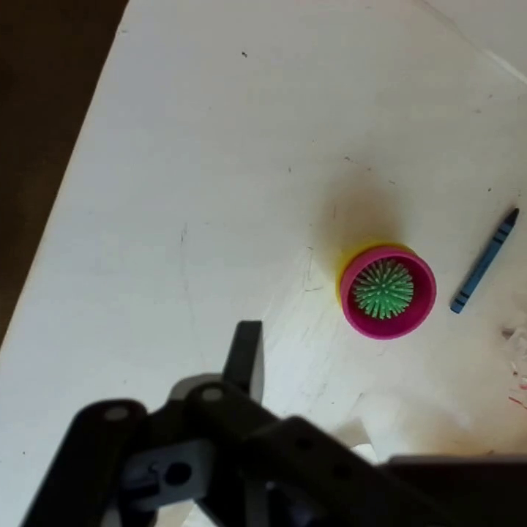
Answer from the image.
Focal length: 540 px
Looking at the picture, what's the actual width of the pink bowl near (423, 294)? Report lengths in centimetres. about 6.1 cm
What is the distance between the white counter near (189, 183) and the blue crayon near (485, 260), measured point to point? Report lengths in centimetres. about 21.3 cm
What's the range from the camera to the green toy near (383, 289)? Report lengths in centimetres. about 33.4 cm
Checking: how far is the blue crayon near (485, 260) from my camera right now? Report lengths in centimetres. about 38.5 cm
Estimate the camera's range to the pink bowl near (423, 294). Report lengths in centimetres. about 33.6 cm
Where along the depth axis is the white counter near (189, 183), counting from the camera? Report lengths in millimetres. about 337 mm
